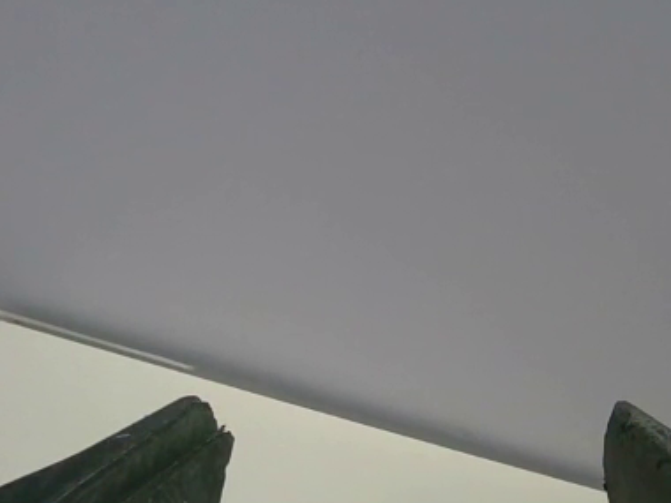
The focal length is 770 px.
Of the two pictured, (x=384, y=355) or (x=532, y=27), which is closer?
(x=532, y=27)

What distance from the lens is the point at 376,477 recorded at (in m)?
0.606

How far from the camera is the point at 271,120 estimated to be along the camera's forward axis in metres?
0.534

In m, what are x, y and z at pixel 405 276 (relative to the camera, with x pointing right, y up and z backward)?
(0.055, -0.019, -0.586)

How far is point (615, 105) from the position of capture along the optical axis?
486mm

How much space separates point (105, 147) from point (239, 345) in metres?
0.189

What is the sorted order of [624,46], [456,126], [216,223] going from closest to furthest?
[624,46], [456,126], [216,223]

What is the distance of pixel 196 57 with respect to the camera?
519 millimetres

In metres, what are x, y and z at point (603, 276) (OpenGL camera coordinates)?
(0.202, -0.018, -0.558)

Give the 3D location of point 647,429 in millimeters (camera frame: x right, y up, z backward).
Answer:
(49, -28, -113)

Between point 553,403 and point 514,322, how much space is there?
0.317 feet

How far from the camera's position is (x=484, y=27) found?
0.475 meters

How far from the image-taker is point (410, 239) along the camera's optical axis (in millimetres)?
568

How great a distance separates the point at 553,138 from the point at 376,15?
139mm

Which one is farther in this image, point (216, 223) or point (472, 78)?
point (216, 223)

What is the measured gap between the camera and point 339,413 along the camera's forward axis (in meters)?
0.679

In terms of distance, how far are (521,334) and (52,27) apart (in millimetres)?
393

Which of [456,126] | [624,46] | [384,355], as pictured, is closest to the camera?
[624,46]

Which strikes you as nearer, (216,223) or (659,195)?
(659,195)

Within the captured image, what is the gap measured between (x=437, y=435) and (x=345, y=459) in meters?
0.106

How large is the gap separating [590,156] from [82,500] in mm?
469

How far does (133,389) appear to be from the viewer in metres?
0.621

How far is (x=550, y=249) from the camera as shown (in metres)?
0.552
